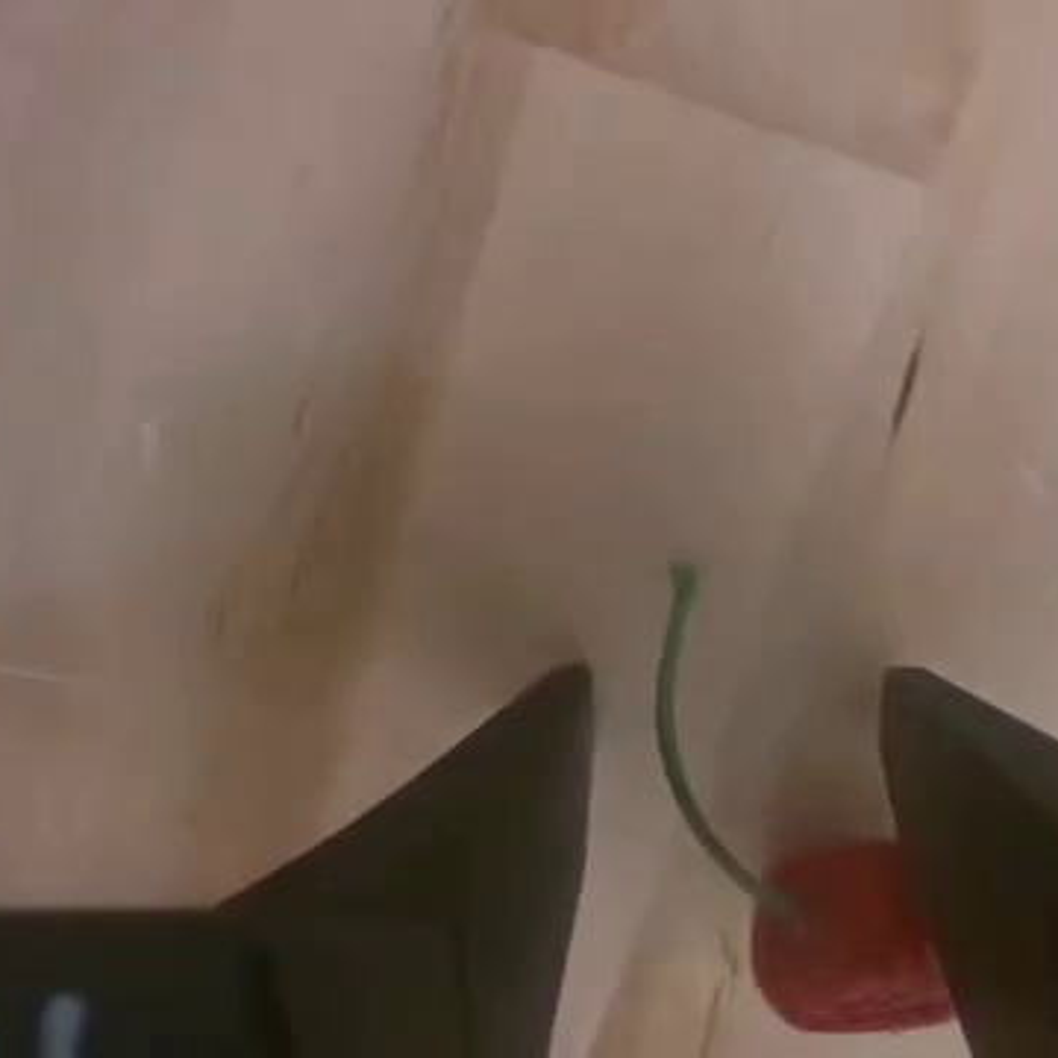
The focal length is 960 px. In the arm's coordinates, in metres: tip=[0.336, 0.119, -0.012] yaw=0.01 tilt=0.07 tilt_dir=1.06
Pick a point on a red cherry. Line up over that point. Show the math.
Red cherry: pixel (847, 938)
Where the gripper would land: (752, 693)
Offset right in the picture ≈ 0.010 m
Offset up in the picture ≈ -0.023 m
Picture right, in the arm's axes = (cos(yaw), sin(yaw)) = (cos(0.01), sin(0.01)) = (1.000, 0.010)
Picture up, in the arm's axes = (-sin(yaw), cos(yaw)) = (-0.010, 1.000)
Move = offset right × picture right + offset up × picture up = 0.010 × (1.000, 0.010) + (-0.023) × (-0.010, 1.000) = (0.010, -0.023) m
Target = tip + move = (0.336, 0.119) + (0.010, -0.023) = (0.346, 0.096) m
Distance to move = √(0.010² + (-0.023)²) = 0.025 m
Already lined up (within 0.02 m)? 0.025 ≥ 0.02, so no
